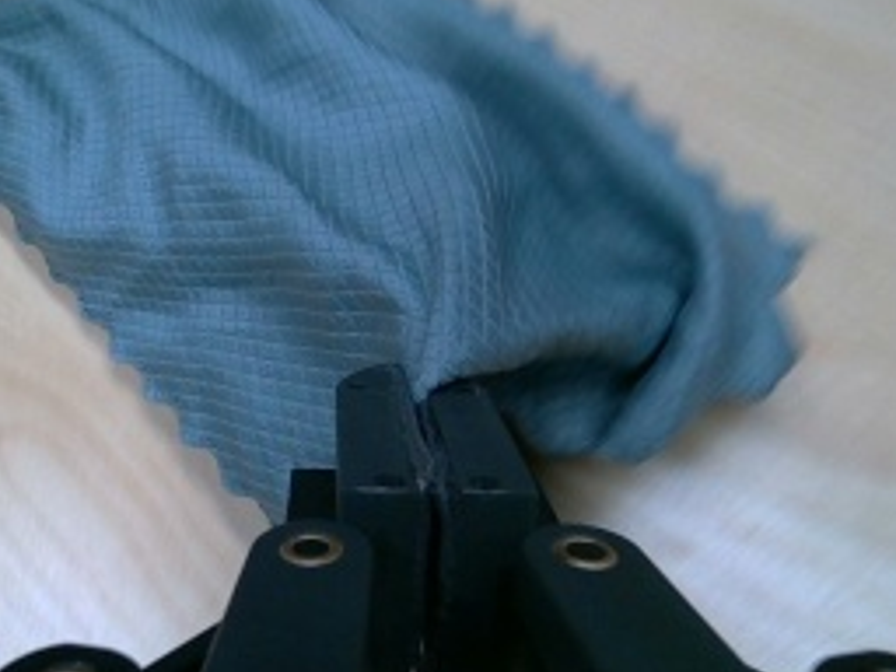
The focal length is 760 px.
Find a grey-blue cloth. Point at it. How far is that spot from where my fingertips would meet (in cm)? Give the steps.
Where the fingertips would meet: at (401, 464), depth: about 11.2 cm
Grey-blue cloth: at (323, 187), depth: about 14.5 cm
Forward = object depth - fingertip depth = 14.5 - 11.2 = 3.3 cm
Right of the fingertips: about -1.2 cm
Down from the fingertips: about -5.1 cm
Straight-line distance = sqrt(forward^2 + right^2 + down^2) = sqrt(3.3^2 + (-1.2)^2 + (-5.1)^2) = 6.2 cm
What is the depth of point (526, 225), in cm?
13.9
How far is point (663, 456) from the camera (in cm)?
13.8
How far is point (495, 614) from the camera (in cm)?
8.0
